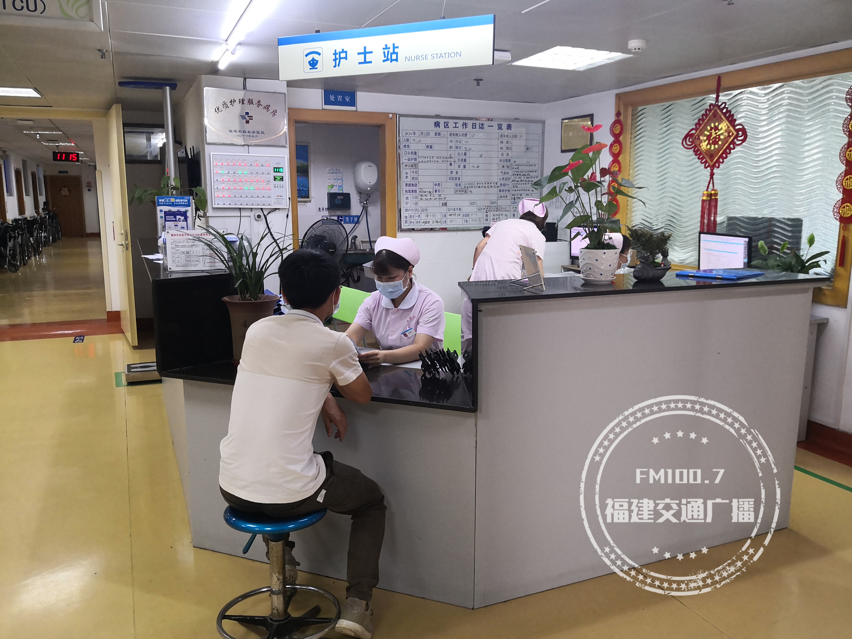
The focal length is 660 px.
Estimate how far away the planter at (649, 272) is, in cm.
265.0
